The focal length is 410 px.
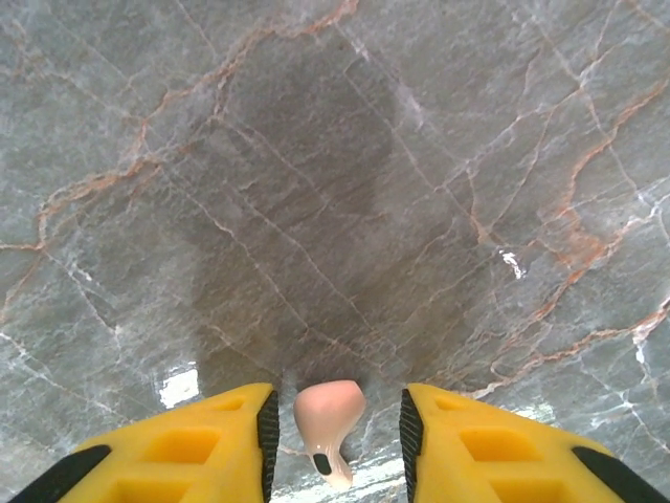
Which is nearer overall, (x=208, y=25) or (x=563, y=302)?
(x=208, y=25)

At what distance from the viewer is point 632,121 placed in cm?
8.3

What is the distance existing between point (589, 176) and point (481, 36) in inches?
1.46

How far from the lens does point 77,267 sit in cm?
8.6

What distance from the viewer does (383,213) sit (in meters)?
0.086

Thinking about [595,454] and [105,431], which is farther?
[105,431]

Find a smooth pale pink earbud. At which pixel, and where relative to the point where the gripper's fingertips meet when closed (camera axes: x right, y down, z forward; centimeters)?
(327,412), offset (-0.3, 0.1, -0.4)

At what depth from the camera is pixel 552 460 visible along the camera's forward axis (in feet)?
0.197

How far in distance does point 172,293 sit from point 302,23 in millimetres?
60

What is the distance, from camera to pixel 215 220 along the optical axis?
0.084 meters

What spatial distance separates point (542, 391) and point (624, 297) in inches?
1.17

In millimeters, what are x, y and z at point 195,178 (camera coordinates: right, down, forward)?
(-29, -14, 81)

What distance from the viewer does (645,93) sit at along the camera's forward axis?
8.1 cm

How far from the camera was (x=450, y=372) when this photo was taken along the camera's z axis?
98 millimetres

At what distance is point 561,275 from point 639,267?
0.018 metres

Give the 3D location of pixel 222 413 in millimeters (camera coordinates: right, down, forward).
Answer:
(-21, 30, 75)

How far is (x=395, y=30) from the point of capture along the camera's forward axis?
2.96 inches

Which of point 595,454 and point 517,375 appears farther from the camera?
point 517,375
